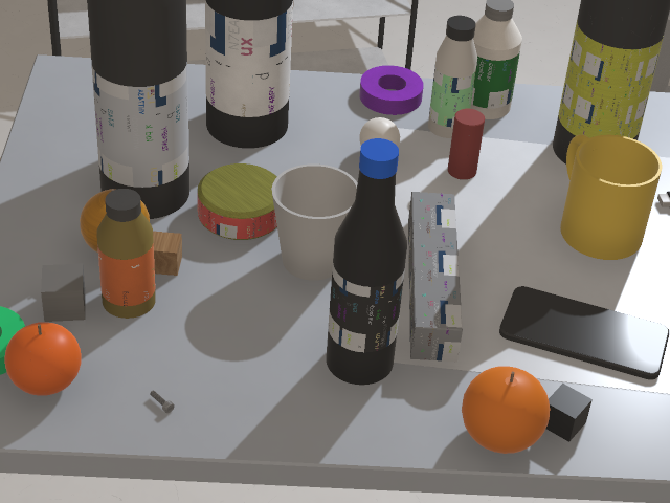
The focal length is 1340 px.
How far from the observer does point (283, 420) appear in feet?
3.709

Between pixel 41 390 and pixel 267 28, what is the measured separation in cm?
43.5

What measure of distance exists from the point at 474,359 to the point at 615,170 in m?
0.276

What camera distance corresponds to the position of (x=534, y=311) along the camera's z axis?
1237 mm

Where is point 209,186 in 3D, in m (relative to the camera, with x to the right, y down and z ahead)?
(-0.122, -0.064, 1.309)

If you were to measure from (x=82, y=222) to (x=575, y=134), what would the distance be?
51.7 centimetres

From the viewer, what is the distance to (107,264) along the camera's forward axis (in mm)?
1177

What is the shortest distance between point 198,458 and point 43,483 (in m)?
1.122

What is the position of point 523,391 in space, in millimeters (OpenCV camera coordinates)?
(153, 113, 1081)

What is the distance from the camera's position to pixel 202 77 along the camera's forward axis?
1.515 m

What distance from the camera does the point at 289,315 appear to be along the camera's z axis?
122.8cm

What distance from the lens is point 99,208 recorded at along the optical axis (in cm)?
124.0

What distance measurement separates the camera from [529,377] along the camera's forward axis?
1.096 m

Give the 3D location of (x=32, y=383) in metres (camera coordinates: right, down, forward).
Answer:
(-0.247, 0.108, 1.105)

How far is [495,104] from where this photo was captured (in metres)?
1.471

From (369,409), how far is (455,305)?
0.125 metres

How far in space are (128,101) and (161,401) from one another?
0.933 ft

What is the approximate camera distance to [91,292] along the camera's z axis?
1237 mm
